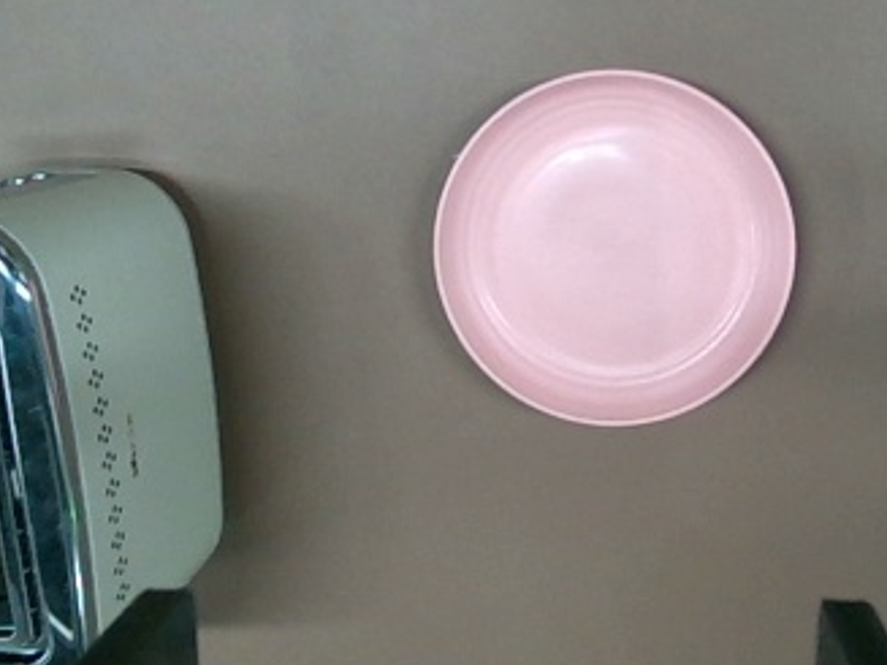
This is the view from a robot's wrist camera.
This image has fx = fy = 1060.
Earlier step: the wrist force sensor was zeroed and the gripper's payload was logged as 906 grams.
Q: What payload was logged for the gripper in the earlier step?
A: The logged payload was 906 grams.
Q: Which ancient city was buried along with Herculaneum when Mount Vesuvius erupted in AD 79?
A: Pompeii was buried in that eruption.
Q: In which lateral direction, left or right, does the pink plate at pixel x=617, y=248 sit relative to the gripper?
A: right
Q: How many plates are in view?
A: There is one plate in view.
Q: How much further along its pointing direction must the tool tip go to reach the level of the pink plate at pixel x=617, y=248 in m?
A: 0.443
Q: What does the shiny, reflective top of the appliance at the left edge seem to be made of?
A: Polished metal
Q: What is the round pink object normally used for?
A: It is normally used for serving or holding food.
